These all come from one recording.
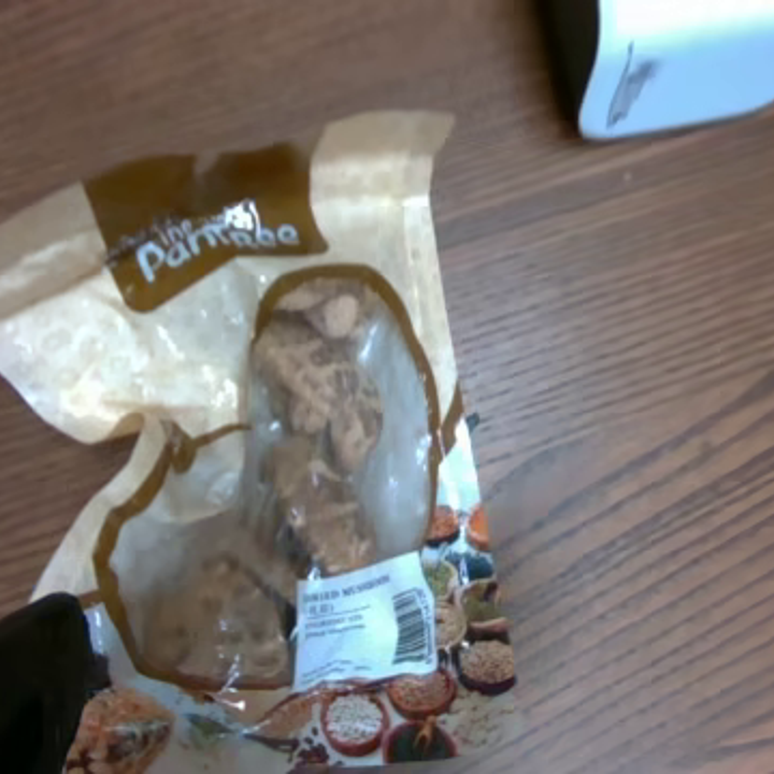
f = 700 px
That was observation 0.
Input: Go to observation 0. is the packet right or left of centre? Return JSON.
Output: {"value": "left"}
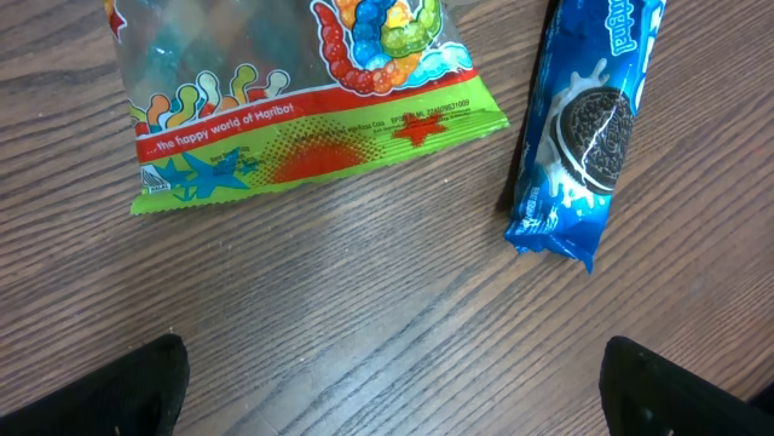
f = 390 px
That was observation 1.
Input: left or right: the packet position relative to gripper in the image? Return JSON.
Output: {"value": "right"}
